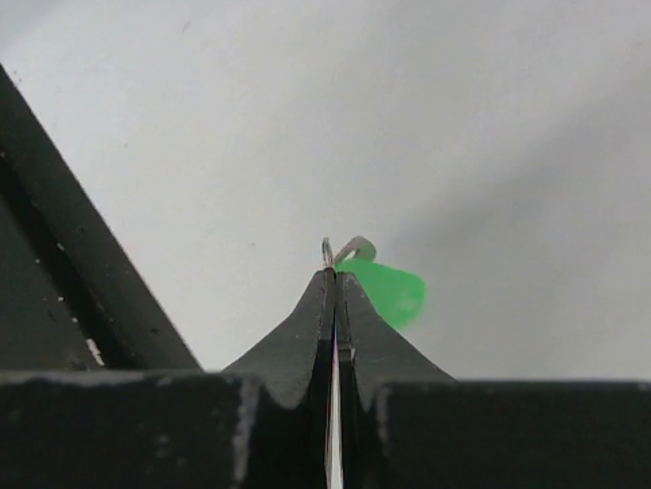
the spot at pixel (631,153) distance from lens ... 23 cm.
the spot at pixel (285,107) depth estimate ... 26 cm.
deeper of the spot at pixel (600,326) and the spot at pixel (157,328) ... The spot at pixel (157,328).
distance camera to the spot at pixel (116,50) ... 28 cm.
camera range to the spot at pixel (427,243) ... 25 cm.
